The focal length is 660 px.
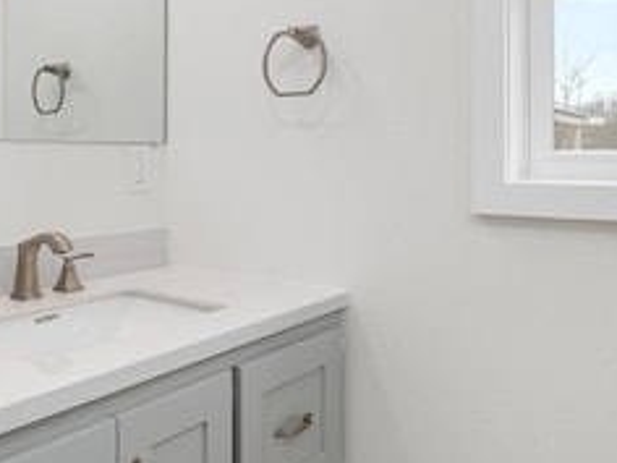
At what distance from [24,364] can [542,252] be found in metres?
0.89

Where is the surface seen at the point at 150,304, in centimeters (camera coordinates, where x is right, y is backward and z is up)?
(-36, -145, -15)

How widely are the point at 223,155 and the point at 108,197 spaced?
0.30 metres

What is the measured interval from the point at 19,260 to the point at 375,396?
792 mm

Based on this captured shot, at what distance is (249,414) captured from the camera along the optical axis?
119 cm

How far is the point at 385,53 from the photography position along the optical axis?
1.36 metres

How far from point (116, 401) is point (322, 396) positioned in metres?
0.56

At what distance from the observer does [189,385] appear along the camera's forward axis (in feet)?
3.50

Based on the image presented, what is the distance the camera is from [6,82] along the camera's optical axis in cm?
132

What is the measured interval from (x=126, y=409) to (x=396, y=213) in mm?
677

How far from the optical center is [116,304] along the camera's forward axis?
146cm

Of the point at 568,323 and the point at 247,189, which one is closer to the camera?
the point at 568,323

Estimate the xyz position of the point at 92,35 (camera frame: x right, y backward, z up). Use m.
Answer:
(-0.52, -1.49, 0.47)

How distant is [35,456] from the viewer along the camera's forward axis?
2.72 ft

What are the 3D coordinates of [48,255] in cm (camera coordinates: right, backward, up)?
(-59, -145, -5)

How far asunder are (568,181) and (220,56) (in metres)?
0.83

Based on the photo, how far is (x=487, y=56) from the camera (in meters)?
1.23

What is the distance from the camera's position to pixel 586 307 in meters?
1.22

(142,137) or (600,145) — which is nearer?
(600,145)

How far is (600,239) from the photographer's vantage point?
120 centimetres

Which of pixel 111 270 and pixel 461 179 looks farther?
pixel 111 270
